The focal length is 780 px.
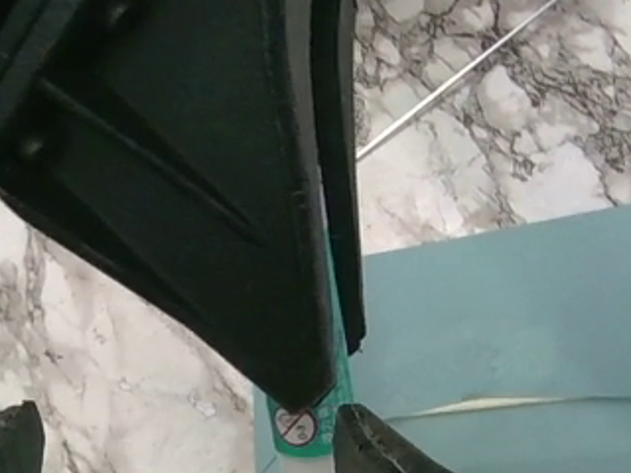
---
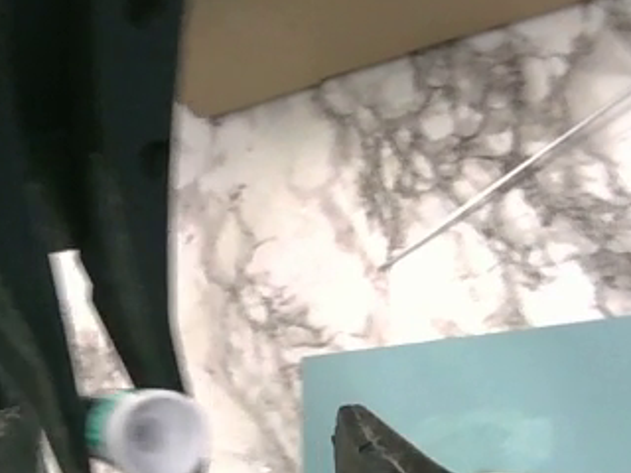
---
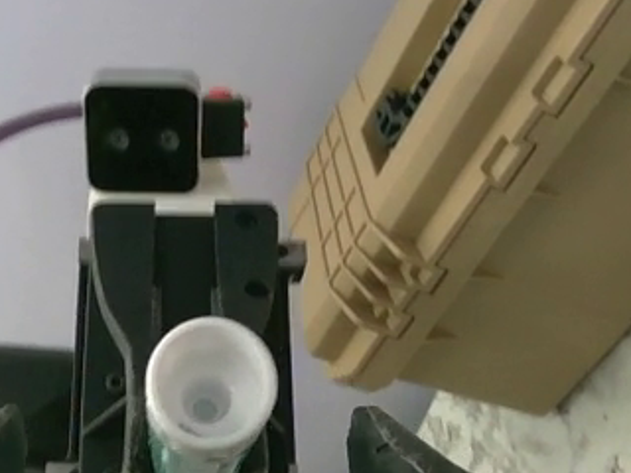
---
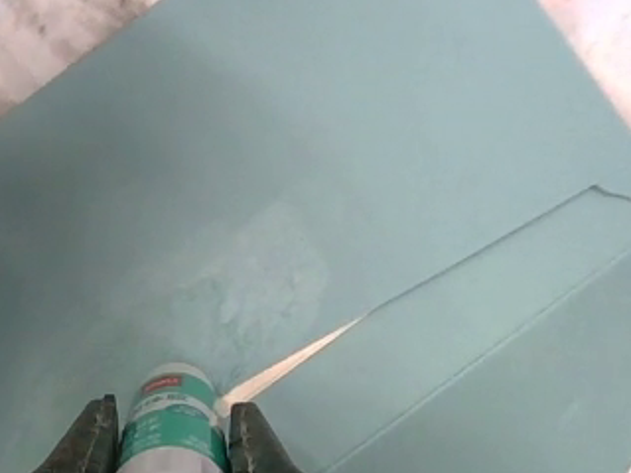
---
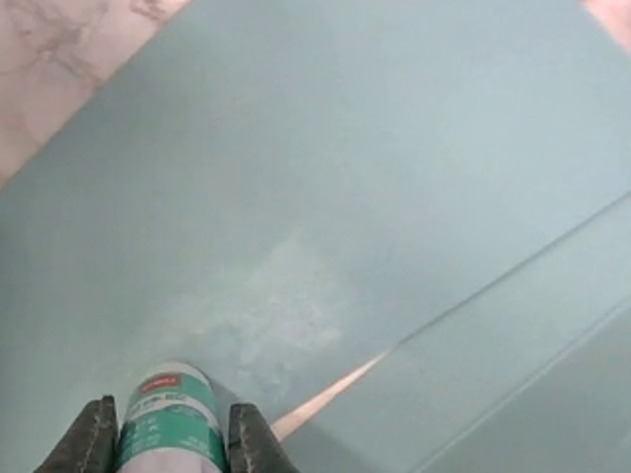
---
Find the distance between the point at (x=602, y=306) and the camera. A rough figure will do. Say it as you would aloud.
Seventeen centimetres
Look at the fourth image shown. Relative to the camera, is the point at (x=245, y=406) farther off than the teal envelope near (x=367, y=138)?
No
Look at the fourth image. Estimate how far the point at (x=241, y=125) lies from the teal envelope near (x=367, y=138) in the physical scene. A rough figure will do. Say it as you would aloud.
Three centimetres
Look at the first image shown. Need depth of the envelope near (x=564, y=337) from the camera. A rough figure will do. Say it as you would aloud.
Thirty-six centimetres
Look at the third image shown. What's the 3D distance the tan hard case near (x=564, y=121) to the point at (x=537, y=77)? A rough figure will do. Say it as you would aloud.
Three centimetres
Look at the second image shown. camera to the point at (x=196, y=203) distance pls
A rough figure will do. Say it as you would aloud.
Sixty centimetres
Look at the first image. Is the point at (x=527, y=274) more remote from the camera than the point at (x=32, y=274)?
No
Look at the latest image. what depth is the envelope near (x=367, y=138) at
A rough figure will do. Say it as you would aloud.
Seventeen centimetres
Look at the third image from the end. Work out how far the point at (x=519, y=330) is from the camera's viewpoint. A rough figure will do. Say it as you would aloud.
Fifty-five centimetres
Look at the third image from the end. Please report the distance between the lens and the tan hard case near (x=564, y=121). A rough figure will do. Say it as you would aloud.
Forty-five centimetres
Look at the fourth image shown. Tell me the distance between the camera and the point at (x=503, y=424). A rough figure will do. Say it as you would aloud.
Eighteen centimetres
